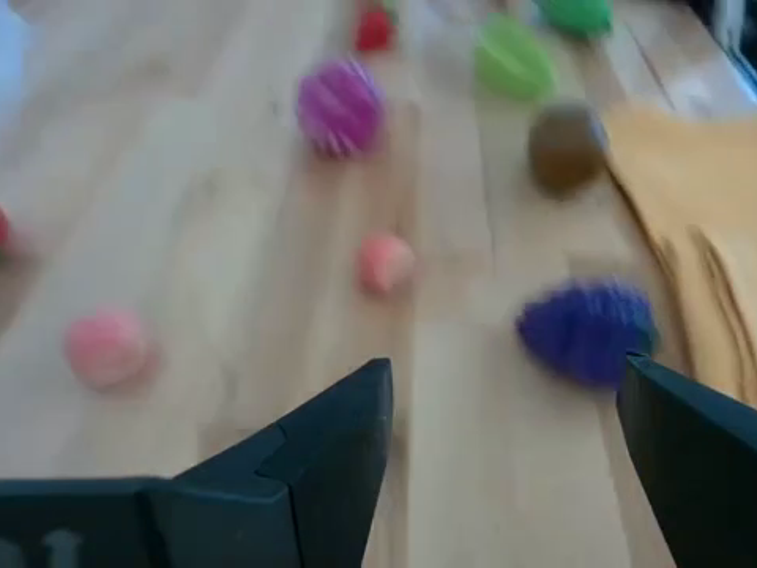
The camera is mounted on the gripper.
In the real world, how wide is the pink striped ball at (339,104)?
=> 5.1 cm.
